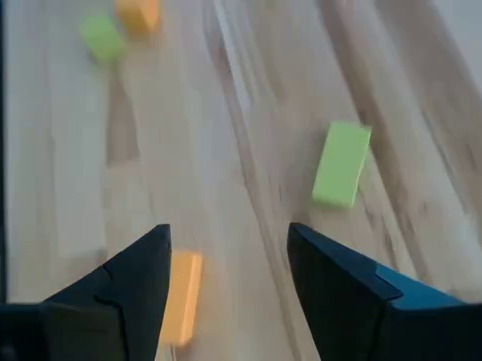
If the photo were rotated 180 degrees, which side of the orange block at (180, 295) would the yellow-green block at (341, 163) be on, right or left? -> Left.
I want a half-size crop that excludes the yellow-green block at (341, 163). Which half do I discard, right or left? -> Right.
